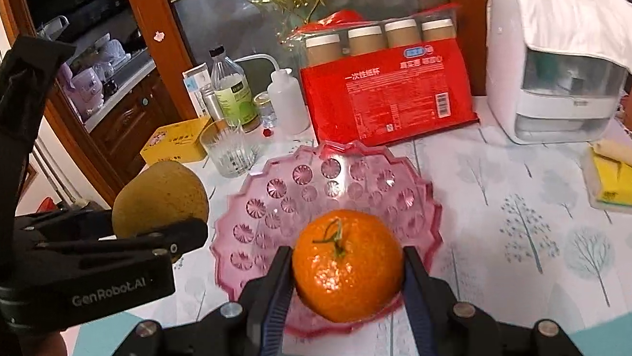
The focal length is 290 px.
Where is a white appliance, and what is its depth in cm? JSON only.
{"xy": [555, 85], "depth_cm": 36.4}
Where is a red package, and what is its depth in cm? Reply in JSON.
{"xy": [397, 93], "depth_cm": 45.1}
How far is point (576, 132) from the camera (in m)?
0.424
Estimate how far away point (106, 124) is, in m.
1.066
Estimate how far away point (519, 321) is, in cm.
26.5
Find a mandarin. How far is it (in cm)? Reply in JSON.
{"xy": [346, 257], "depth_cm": 9.6}
